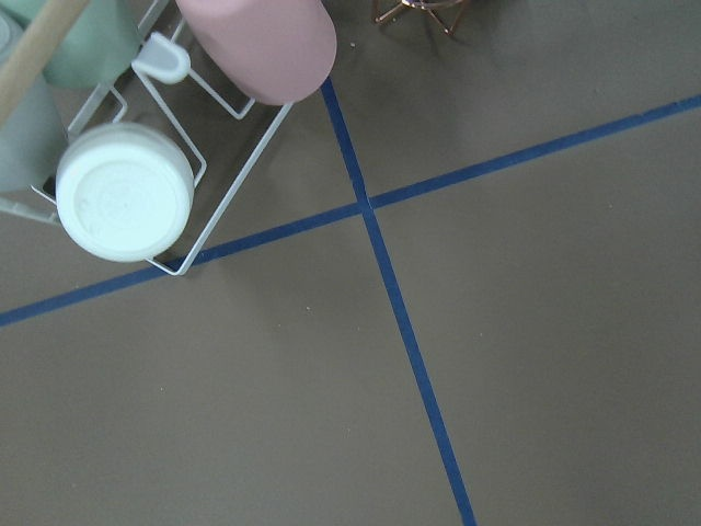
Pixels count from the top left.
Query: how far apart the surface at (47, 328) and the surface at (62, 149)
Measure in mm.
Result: That's roughly 149 millimeters.
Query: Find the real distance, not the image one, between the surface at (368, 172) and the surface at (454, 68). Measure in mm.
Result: Just about 108 millimeters.
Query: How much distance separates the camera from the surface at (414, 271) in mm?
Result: Depth: 399 millimeters.
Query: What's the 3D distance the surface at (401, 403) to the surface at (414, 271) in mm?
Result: Just about 103 millimeters.
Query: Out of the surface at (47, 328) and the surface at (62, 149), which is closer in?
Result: It looks like the surface at (62, 149) is nearer.
